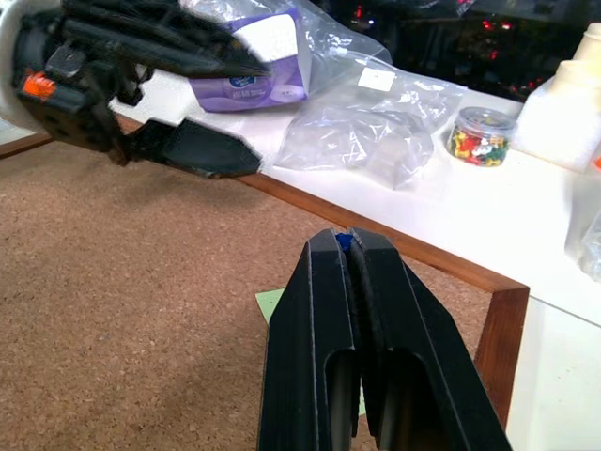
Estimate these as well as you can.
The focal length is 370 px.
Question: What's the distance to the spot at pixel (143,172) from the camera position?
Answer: 29.0 centimetres.

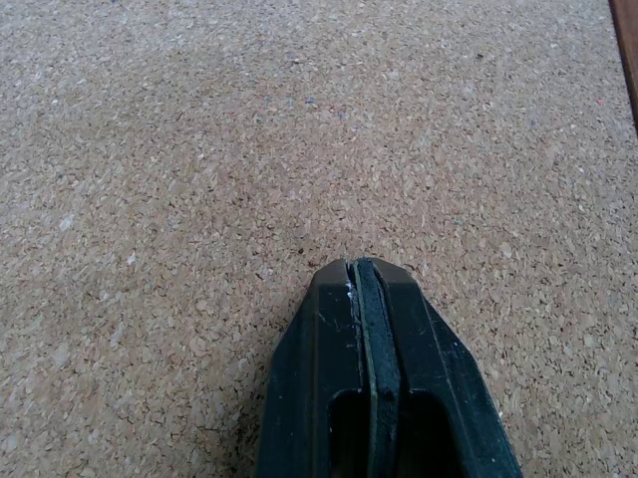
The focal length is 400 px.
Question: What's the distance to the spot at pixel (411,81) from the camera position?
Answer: 14.5 centimetres.

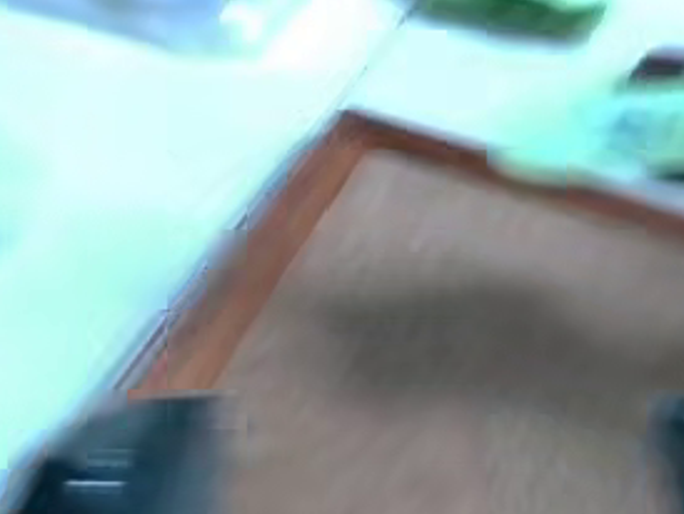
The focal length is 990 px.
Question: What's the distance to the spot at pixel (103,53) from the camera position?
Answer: 42.4 centimetres.

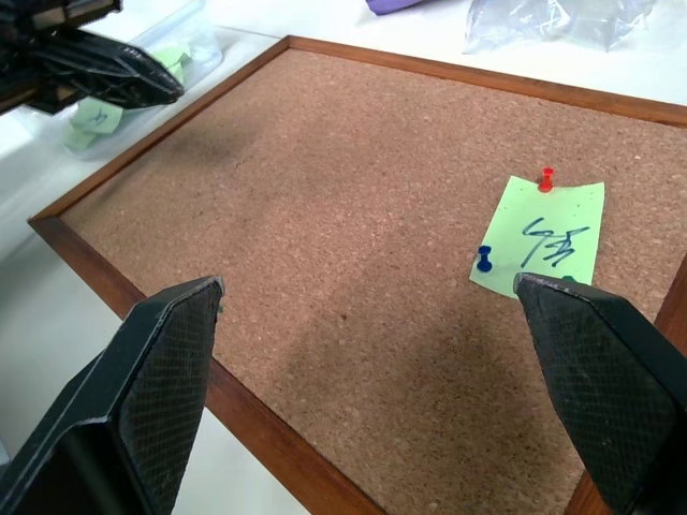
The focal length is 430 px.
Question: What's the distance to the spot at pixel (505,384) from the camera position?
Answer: 17.5 centimetres.

